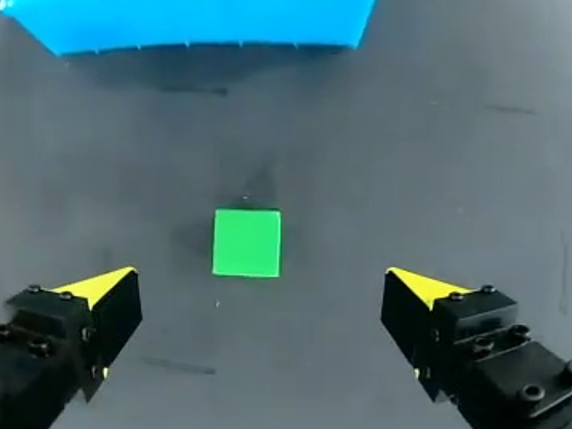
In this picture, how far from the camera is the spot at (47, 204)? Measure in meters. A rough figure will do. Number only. 0.17
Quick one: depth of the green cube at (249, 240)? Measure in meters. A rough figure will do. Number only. 0.15
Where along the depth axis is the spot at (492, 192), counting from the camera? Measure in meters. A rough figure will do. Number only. 0.18
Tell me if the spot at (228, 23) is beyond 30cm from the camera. No
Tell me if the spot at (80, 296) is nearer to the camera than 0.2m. Yes
